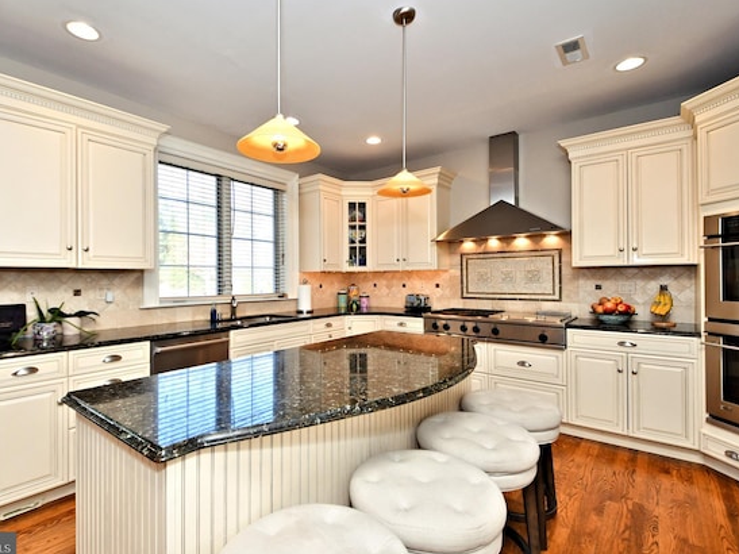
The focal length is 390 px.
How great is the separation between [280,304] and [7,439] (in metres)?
2.50

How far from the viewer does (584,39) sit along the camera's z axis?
237cm

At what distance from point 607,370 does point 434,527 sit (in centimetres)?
254

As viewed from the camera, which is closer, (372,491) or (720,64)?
(372,491)

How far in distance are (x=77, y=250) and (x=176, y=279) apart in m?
0.91

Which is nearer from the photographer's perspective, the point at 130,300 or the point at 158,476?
the point at 158,476

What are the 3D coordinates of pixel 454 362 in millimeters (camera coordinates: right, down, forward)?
(361, 367, 1679)

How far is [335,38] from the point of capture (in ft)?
7.57

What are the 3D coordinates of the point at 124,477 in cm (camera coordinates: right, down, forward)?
(-68, 55, 105)

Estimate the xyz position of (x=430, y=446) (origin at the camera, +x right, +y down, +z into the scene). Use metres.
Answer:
(0.23, 0.66, 1.52)

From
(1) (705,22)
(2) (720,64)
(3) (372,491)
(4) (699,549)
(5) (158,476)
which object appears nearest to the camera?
(5) (158,476)

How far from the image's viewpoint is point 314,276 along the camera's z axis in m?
4.69

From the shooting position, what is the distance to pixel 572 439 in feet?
10.4

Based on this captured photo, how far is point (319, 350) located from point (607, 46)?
2.52 m

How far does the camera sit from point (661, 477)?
256 centimetres

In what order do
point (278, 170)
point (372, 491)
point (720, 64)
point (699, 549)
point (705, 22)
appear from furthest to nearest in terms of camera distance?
1. point (278, 170)
2. point (720, 64)
3. point (705, 22)
4. point (699, 549)
5. point (372, 491)

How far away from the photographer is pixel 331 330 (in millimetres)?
4084

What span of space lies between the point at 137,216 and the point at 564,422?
366 centimetres

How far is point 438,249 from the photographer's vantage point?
4.31 m

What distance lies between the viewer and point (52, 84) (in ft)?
8.64

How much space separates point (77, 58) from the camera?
2.44 m

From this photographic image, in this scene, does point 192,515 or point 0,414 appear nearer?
point 192,515

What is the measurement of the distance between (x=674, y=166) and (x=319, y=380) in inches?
124
